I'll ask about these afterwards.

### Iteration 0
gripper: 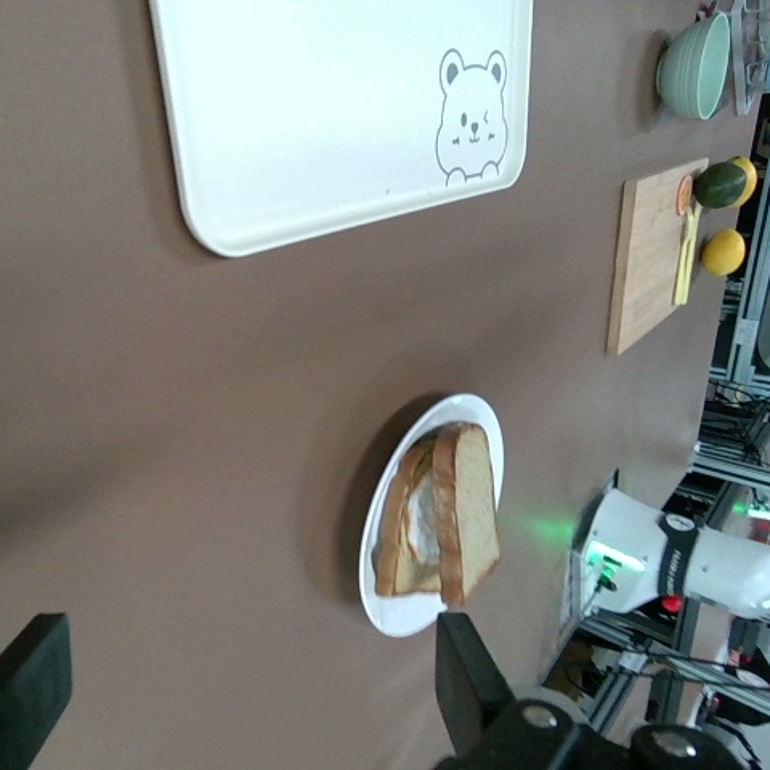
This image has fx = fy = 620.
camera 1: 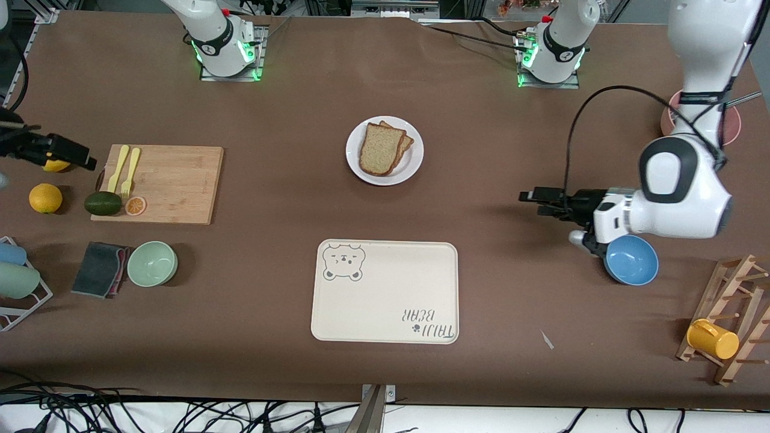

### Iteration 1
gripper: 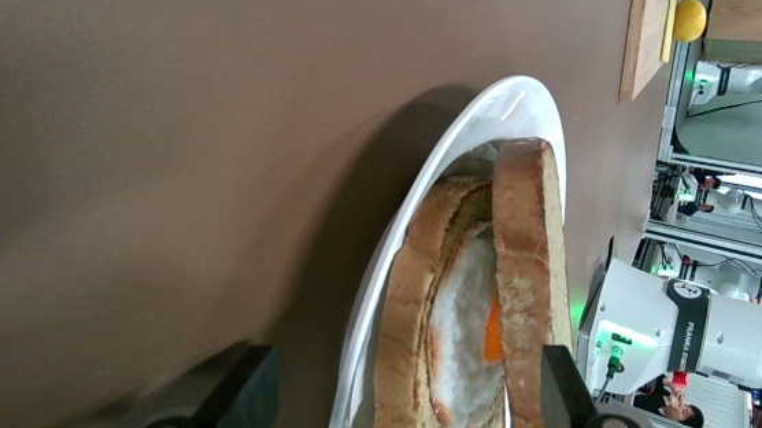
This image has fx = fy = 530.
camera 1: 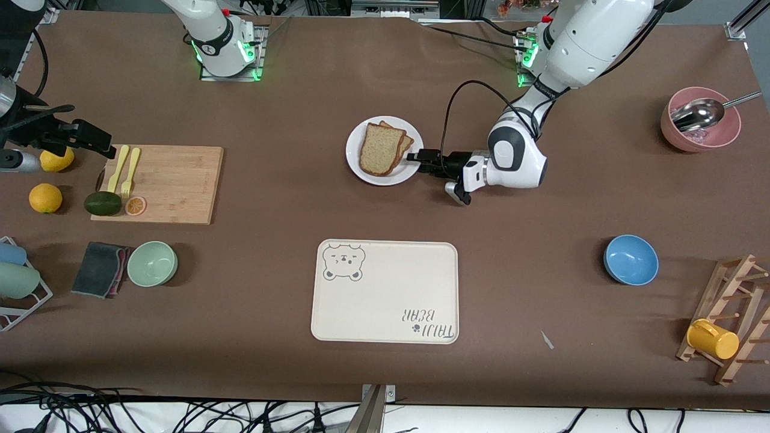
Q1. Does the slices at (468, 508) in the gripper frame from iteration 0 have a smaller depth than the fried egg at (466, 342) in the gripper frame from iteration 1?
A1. no

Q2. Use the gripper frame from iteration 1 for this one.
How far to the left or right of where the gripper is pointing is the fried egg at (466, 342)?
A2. 1.9 centimeters to the right

